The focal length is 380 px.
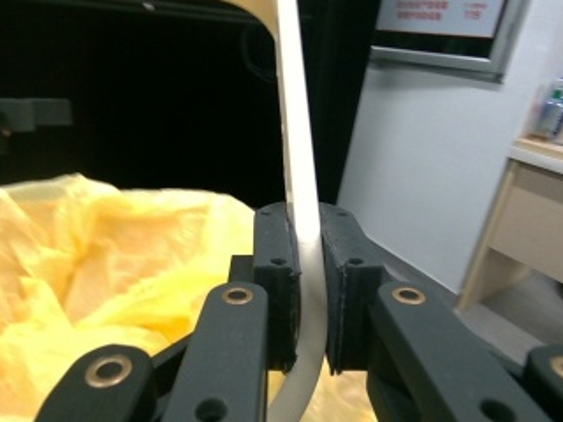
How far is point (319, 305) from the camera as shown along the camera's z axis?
0.086 m

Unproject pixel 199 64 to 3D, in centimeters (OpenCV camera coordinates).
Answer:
(-30.3, -54.5, 140.4)

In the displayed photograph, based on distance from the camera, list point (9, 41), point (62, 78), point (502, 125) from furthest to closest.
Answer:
1. point (502, 125)
2. point (62, 78)
3. point (9, 41)

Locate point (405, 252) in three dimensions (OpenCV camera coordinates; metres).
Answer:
(0.568, 0.190, 1.773)

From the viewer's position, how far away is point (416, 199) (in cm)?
167.2

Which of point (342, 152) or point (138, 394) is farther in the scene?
point (342, 152)

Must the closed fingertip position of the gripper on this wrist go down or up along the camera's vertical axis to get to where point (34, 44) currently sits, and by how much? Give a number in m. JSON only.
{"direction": "up", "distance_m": 0.500}

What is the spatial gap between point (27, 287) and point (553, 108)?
1510mm

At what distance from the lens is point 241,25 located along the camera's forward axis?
1422 mm

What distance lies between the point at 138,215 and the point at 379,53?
163.5cm

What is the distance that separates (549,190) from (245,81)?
1149 millimetres

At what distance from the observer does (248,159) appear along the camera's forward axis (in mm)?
1745

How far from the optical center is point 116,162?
1418mm

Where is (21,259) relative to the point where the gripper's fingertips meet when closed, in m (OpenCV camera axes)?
(-0.154, 0.021, 0.101)

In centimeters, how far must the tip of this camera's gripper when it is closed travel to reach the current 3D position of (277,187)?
179.9

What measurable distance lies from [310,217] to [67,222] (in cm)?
19.0

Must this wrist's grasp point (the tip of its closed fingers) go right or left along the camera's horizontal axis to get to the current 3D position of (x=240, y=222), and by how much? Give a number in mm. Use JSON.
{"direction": "left", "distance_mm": 31}

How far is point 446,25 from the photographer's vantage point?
55.08 inches

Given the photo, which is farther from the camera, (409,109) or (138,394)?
(409,109)

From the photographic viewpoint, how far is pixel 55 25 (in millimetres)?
1103

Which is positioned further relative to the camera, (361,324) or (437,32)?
(437,32)

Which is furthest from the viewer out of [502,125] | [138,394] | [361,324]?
[502,125]

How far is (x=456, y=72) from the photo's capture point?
1.421 metres

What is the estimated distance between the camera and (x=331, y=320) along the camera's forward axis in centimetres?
8.2

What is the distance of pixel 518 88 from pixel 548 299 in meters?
0.994

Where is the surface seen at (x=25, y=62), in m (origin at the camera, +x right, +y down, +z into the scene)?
(-0.770, -0.448, 1.115)

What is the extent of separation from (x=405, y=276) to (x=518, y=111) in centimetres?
81.2
